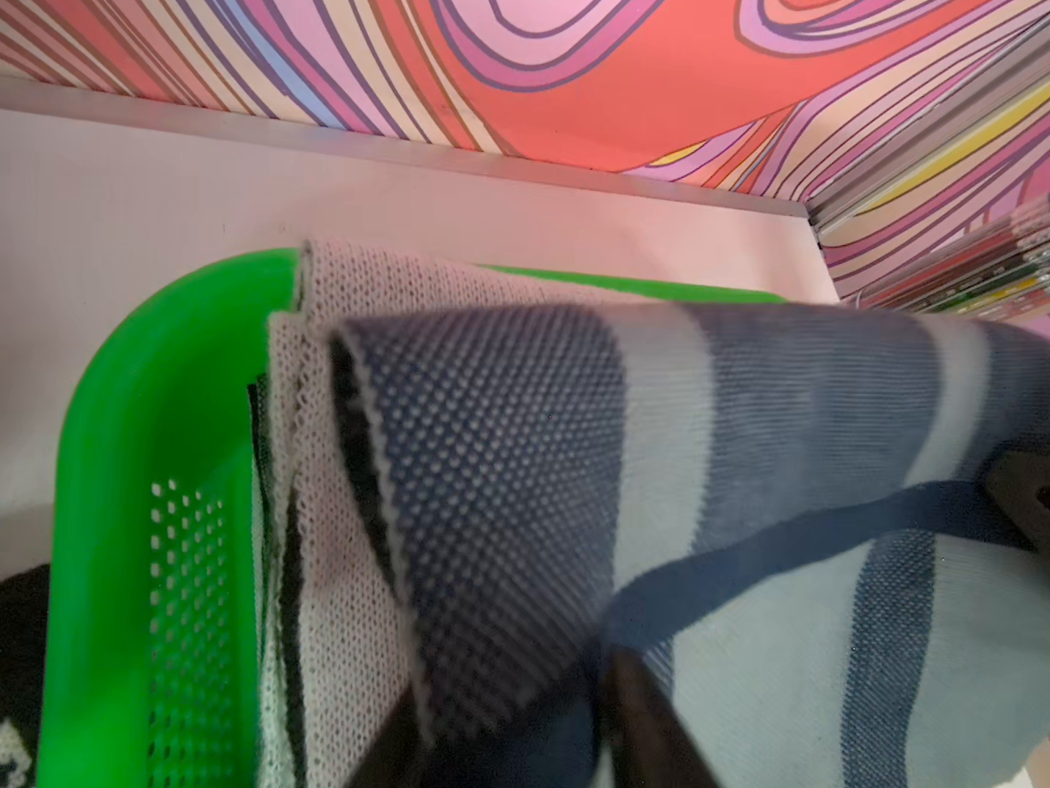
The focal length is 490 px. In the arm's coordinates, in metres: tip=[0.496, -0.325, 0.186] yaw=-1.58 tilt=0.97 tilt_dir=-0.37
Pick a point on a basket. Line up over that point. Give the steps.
Basket: at (148, 742)
Spot straight below the gripper: (369, 649)
Gap right in the image ≈ -0.069 m
Gap up in the image ≈ -0.017 m
Image right, in the arm's axes = (cos(yaw), sin(yaw)) = (cos(-1.58), sin(-1.58)) = (-0.009, -1.000)
Image up, in the arm's axes = (-sin(yaw), cos(yaw)) = (1.000, -0.009)
Move = gap right × image right + gap up × image up = -0.069 × (-0.009, -1.000) + (-0.017) × (1.000, -0.009) = (-0.016, 0.069) m
Target = tip + move = (0.496, -0.325) + (-0.016, 0.069) = (0.480, -0.256) m
Distance to move = √((-0.016)² + 0.069²) = 0.071 m
Lined up already (within 0.02 m)? 0.071 ≥ 0.02, so no
